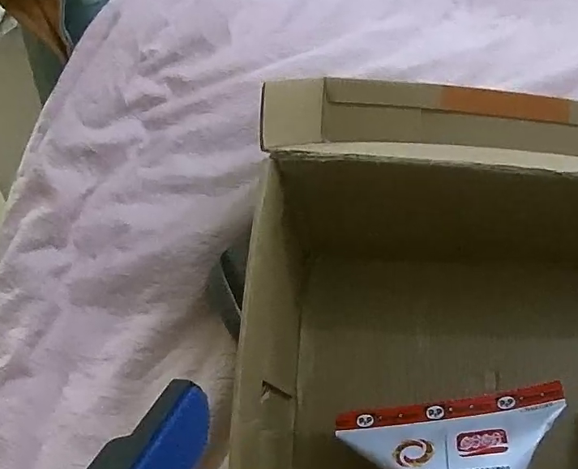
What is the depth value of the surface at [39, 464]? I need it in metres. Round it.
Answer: The depth is 0.25 metres.
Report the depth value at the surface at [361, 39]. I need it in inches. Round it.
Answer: That's 19 inches.
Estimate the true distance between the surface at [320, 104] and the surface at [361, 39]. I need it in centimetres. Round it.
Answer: It's about 19 centimetres.
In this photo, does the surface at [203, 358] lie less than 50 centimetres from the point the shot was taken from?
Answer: Yes
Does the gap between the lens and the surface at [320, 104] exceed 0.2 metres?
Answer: Yes
